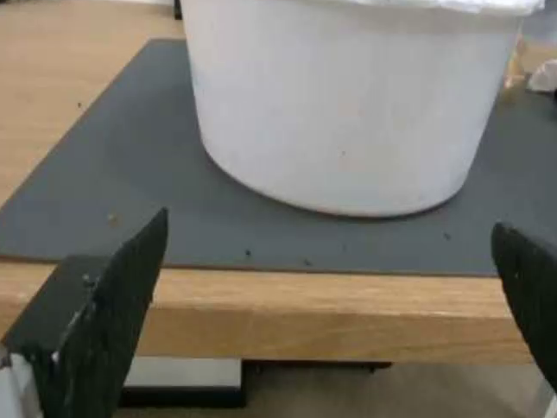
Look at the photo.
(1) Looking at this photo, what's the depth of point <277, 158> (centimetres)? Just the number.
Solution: 22.6
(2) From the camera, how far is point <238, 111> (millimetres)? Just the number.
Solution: 227
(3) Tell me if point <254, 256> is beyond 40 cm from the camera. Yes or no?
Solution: no
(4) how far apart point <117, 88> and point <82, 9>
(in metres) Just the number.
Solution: 0.354
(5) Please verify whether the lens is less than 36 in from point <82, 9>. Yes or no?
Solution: yes
